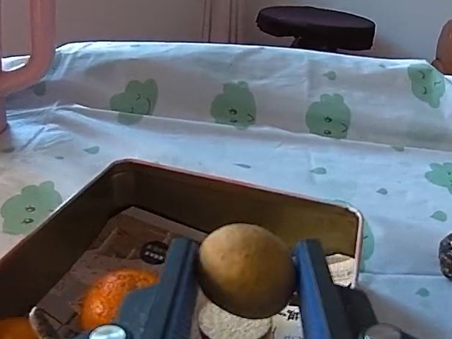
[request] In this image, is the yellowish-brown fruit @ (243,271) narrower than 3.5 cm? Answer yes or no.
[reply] yes
